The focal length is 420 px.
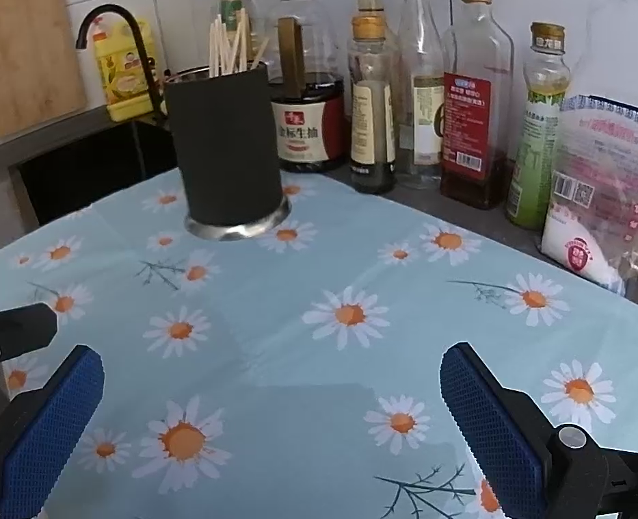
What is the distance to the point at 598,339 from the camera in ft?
0.904

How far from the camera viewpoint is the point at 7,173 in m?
0.686

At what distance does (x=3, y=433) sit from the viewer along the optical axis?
5.8cm

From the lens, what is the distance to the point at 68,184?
0.824 metres

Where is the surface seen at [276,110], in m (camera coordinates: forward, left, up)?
(0.505, 0.051, 0.187)

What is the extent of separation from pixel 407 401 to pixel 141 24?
98.8 centimetres

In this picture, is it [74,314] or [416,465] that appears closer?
[416,465]

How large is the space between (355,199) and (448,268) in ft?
0.510

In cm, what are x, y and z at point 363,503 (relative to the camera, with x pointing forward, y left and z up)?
(20.3, -2.8, -13.3)

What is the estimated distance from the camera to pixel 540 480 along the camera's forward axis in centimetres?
6.3

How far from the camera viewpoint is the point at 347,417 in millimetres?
252

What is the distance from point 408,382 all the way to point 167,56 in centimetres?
99.0

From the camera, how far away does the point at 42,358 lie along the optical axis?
0.944 ft

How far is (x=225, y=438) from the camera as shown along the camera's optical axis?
0.240 meters

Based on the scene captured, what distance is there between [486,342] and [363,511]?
0.504 ft

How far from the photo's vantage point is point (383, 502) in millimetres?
202

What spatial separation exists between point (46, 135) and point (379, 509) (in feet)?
3.193

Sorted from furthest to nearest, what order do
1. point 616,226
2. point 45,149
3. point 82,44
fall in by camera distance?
point 45,149, point 82,44, point 616,226

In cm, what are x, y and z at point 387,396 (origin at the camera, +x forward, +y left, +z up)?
(26.2, -4.6, -8.9)

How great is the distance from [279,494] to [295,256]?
0.229 metres

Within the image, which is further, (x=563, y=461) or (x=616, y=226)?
(x=616, y=226)

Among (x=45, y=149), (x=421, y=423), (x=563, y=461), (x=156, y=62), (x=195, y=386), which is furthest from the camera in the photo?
(x=156, y=62)
